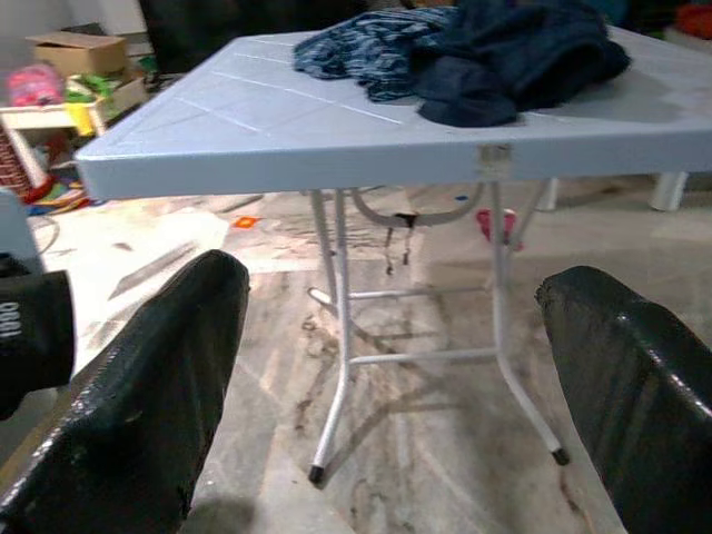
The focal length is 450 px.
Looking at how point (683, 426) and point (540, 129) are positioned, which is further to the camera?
point (540, 129)

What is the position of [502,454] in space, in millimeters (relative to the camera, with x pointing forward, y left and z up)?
(924, -304, -388)

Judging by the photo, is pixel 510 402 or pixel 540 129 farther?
pixel 510 402

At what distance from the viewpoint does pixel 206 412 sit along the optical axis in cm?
7.6

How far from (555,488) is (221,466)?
667 millimetres

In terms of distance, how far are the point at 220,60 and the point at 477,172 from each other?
534 millimetres

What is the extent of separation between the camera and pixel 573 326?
0.088 metres

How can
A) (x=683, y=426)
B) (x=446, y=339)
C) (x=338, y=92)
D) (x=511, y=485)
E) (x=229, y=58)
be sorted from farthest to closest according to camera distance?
(x=446, y=339), (x=511, y=485), (x=229, y=58), (x=338, y=92), (x=683, y=426)

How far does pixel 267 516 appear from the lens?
2.829ft

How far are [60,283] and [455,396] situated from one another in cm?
82.2

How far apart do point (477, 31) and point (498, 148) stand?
0.560ft

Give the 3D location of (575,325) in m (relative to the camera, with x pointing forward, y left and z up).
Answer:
(0.087, -0.043, -0.012)

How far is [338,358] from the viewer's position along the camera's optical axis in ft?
3.790

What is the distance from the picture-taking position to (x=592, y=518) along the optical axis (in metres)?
0.825

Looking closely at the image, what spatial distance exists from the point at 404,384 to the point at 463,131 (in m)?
0.779

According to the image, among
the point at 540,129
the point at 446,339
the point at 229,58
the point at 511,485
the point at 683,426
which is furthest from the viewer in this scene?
the point at 446,339

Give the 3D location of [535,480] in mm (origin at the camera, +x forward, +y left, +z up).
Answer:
(882, -356, -421)

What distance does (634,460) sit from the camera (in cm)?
7.1

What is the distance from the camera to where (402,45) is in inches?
21.88

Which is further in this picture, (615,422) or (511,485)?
(511,485)

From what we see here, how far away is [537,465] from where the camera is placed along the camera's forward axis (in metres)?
0.902

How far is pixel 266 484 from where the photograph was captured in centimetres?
90.8
